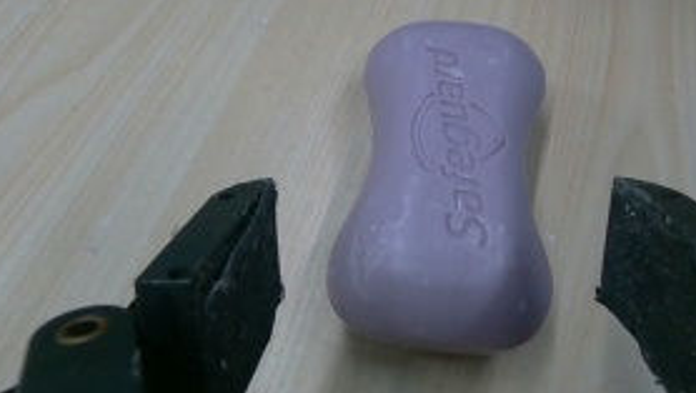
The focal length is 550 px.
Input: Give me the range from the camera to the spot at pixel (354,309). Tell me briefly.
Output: Estimated at 4.7 inches.
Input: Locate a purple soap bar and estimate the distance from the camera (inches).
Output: (444,188), 4.8 inches
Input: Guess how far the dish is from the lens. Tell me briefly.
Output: This photo doesn't show any dish.
